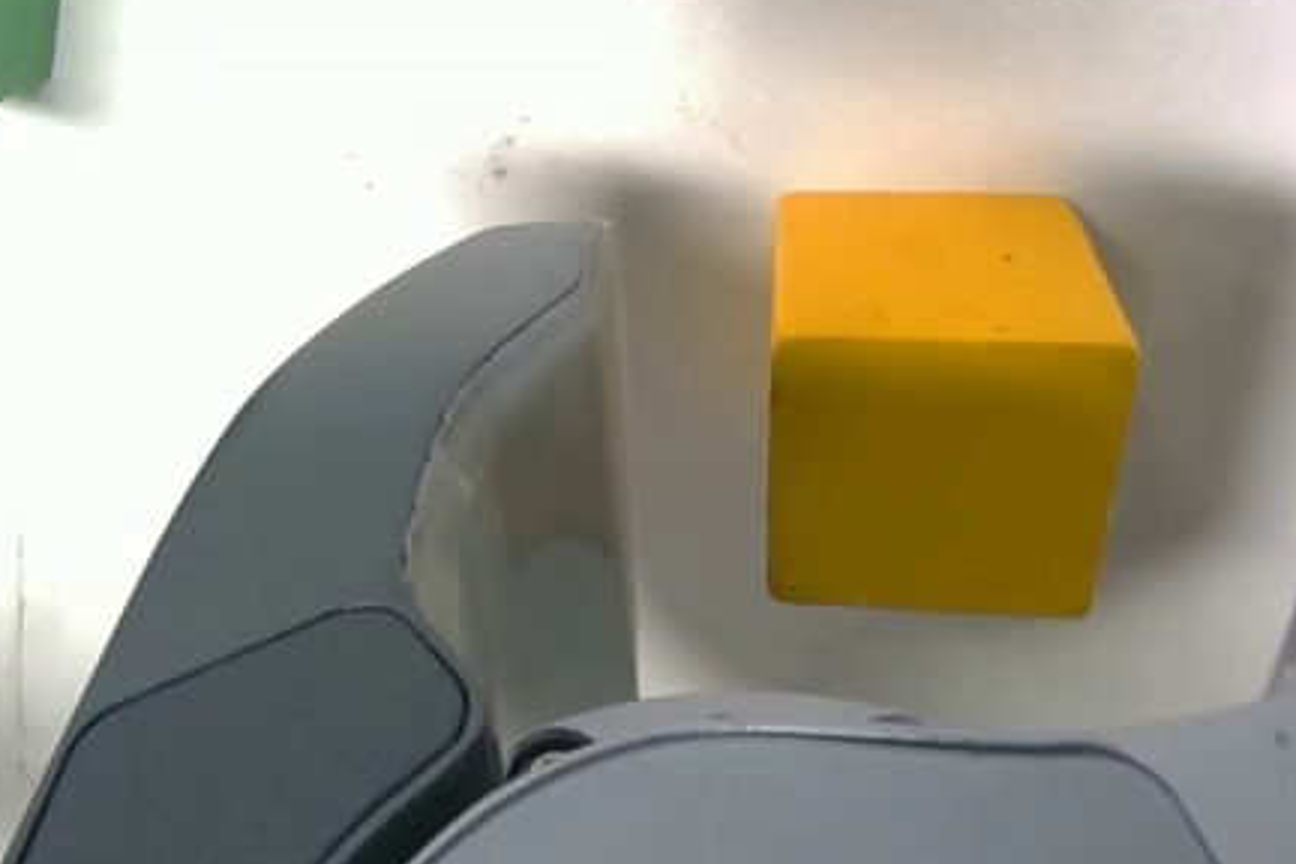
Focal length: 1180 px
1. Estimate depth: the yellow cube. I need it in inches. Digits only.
4.6
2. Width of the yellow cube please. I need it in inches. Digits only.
1.4
